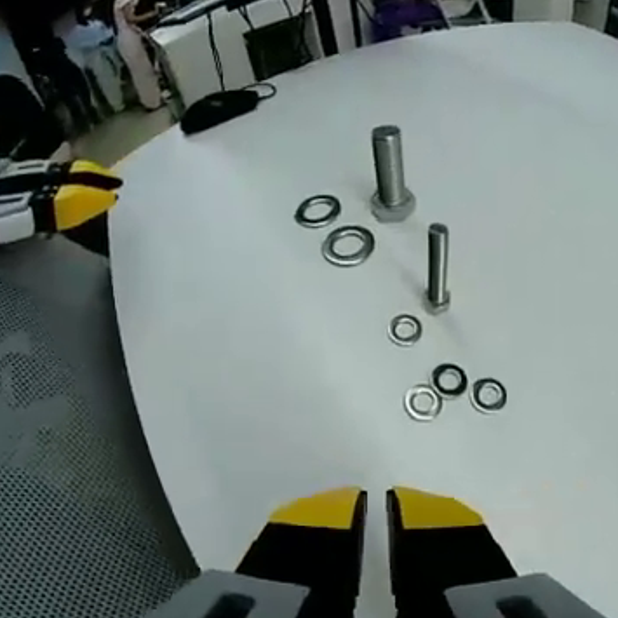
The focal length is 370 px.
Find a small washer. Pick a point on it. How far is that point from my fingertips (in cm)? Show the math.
Where the fingertips would meet: pixel (394, 477), depth ≈ 12.8 cm
Small washer: pixel (345, 260), depth ≈ 24.2 cm
Forward = object depth - fingertip depth = 24.2 - 12.8 = 11.4 cm
Right of the fingertips ≈ -2.3 cm
Down from the fingertips ≈ -10.0 cm
Straight-line distance = sqrt(forward^2 + right^2 + down^2) = sqrt(11.4^2 + (-2.3)^2 + (-10.0)^2) = 15.3 cm
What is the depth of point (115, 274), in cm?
28.0
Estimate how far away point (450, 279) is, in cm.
22.3
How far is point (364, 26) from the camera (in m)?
1.610
